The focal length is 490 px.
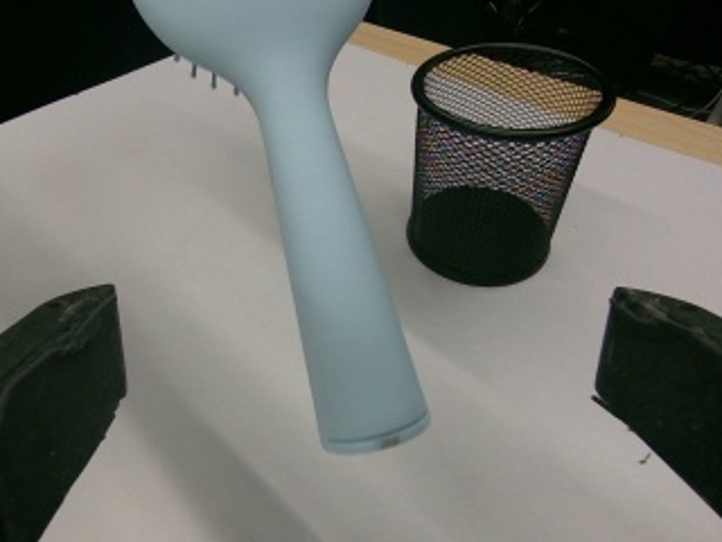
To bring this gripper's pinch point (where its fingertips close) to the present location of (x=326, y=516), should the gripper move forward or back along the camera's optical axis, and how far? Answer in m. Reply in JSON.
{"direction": "forward", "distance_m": 0.078}

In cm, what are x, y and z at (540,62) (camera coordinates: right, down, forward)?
(8.8, -10.4, 25.1)

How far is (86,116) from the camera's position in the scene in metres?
0.402

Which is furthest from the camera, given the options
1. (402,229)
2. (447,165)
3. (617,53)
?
(617,53)

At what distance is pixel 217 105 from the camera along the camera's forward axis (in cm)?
41.5

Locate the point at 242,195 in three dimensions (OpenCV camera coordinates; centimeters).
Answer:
(-8.1, -5.2, 32.9)

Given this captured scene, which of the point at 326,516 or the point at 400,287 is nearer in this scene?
the point at 326,516

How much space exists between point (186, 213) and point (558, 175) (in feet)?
0.727

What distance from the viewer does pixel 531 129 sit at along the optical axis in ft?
0.672

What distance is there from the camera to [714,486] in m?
0.073

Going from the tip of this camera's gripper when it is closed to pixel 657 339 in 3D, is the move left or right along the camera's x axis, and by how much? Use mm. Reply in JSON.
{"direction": "right", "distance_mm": 46}

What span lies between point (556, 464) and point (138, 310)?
0.707ft

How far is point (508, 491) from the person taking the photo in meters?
0.200

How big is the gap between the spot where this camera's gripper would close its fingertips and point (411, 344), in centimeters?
14.1

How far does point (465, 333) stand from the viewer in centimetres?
25.3

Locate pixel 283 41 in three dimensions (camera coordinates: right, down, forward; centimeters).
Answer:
(-2.1, -6.1, 12.8)

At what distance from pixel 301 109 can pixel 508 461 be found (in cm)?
16.3

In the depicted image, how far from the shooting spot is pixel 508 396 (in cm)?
22.9

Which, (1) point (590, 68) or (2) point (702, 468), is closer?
(2) point (702, 468)

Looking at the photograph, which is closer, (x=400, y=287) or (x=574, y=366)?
(x=574, y=366)

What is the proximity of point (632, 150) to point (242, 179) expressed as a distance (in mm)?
279

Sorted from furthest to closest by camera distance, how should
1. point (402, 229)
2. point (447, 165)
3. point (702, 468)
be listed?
point (402, 229), point (447, 165), point (702, 468)

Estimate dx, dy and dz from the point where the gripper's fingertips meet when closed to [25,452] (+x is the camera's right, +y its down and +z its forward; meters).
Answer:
(-0.039, 0.016, -0.057)

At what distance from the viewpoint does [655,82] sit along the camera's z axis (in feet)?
5.547

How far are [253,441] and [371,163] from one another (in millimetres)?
215

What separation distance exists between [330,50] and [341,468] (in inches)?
6.26

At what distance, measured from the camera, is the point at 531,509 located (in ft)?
0.642
